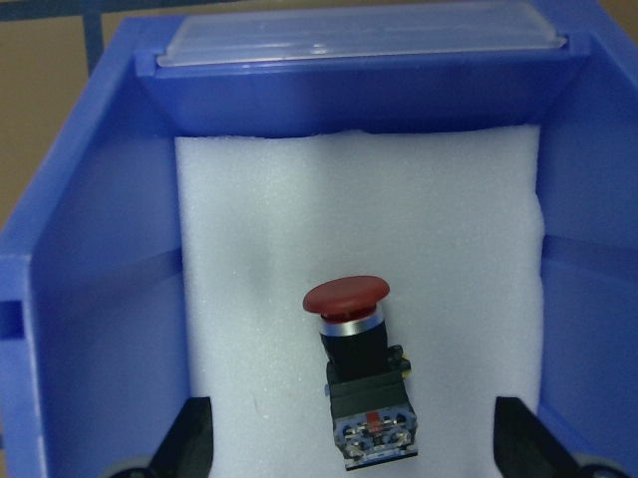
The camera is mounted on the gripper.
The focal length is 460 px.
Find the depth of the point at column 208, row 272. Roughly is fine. 22 cm.
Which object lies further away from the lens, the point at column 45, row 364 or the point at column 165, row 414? The point at column 165, row 414 is the more distant one.
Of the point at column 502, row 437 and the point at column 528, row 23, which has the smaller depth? The point at column 502, row 437, by the look of it.
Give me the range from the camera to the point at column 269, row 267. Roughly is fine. Approximately 22 cm.
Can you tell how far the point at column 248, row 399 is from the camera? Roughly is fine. The camera is 23 cm from the point at column 248, row 399.
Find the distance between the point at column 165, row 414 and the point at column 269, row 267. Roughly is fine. Around 8 cm.
